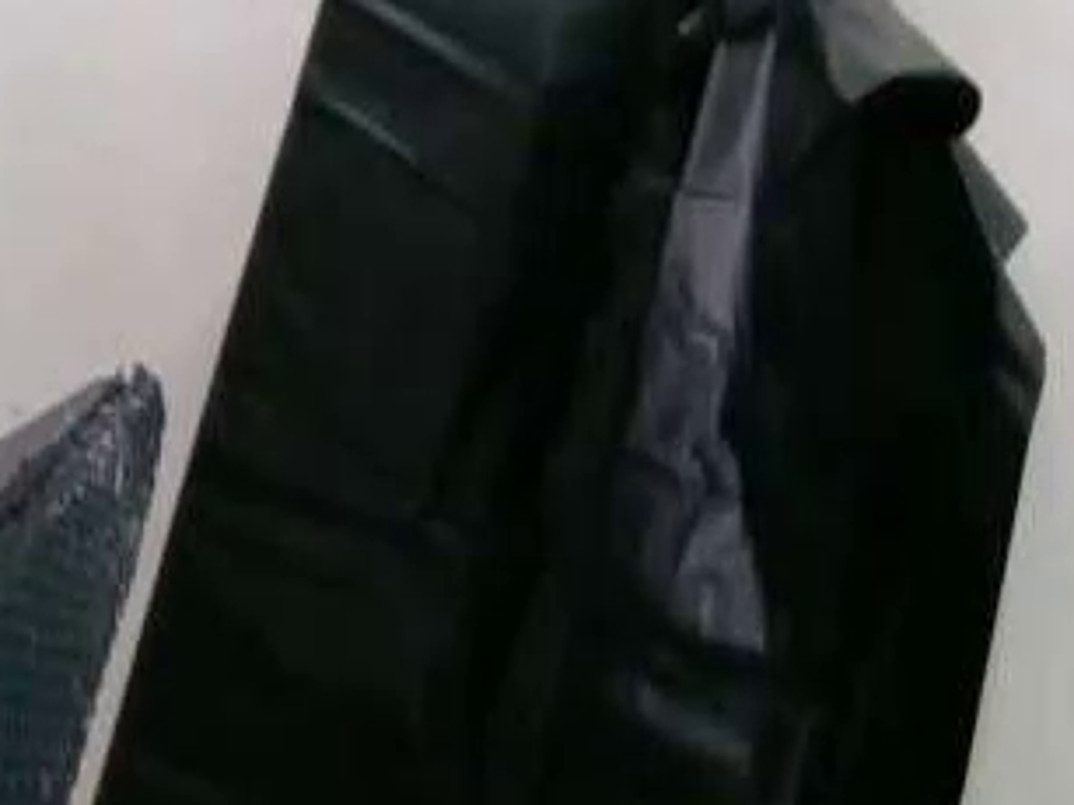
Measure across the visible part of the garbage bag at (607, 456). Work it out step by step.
Real span ~ 27.7 cm
Opposite edges: (223, 358), (1002, 557)
Apparent span = sqrt((1002 - 223)**2 + (557 - 358)**2) = 804 px
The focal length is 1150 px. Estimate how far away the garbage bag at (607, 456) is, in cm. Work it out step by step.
Depth = focal length * real span / apparent span = 1150 * 27.7 / 804 = 39.6 cm
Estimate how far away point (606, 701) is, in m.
0.420
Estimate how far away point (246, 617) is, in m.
0.430
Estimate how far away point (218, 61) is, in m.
0.556
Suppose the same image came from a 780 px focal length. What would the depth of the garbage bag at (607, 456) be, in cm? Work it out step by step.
Depth = focal length * real span / apparent span = 780 * 27.7 / 804 = 26.9 cm
